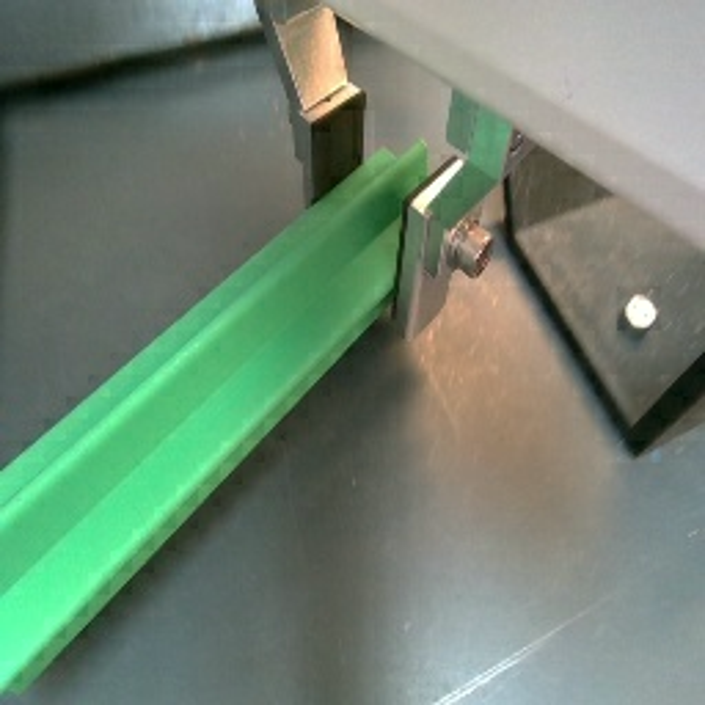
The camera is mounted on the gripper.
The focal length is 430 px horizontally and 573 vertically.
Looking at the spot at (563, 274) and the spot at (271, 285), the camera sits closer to the spot at (271, 285).
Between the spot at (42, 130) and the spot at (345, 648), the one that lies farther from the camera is the spot at (42, 130).
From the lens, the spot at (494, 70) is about 0.066 meters away.
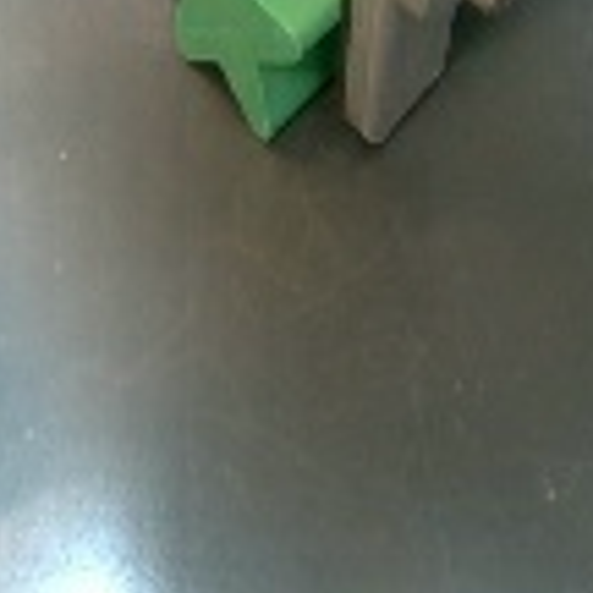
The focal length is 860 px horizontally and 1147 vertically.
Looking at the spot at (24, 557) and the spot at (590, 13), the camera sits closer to the spot at (24, 557).
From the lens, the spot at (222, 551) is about 0.112 meters away.
